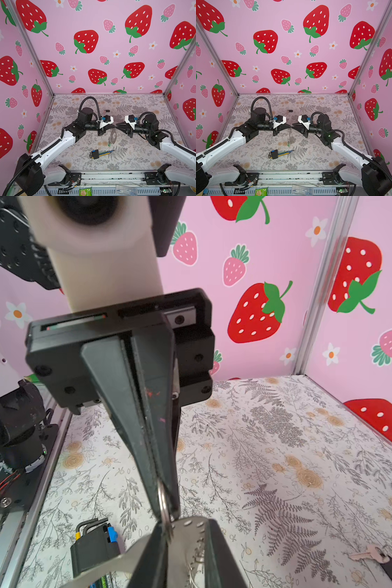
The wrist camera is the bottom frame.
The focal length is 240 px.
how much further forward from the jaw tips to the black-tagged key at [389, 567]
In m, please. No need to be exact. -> 0.13 m
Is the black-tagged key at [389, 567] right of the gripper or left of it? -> right
